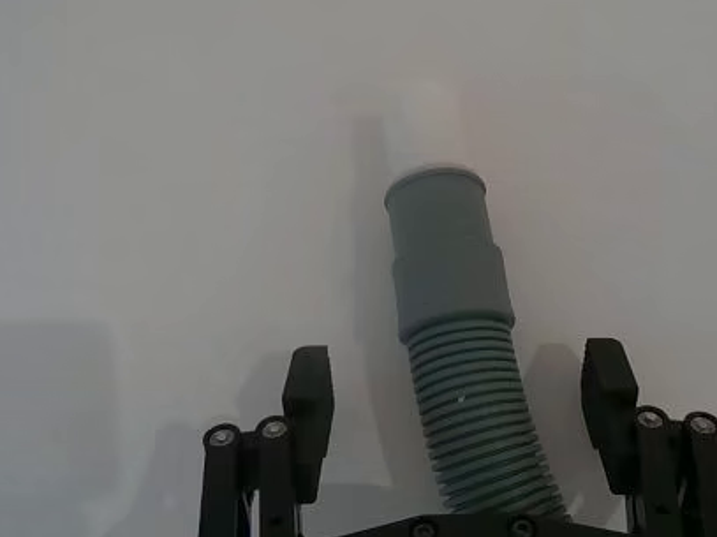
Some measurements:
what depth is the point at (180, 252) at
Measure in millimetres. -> approx. 215 mm
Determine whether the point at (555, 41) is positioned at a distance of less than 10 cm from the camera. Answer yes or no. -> no
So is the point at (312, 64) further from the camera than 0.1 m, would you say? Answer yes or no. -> yes
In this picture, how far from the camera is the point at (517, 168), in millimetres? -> approx. 205 mm
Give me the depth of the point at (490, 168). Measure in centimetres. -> approx. 20.7 cm
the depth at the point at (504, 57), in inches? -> approx. 8.8 in
